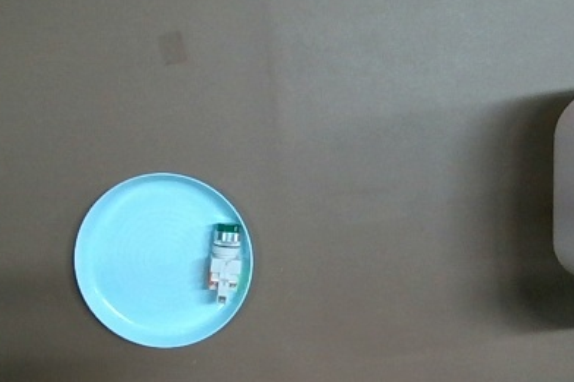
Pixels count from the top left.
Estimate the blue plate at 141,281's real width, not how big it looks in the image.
About 18.6 centimetres
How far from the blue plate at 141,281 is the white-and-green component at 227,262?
About 9.8 centimetres
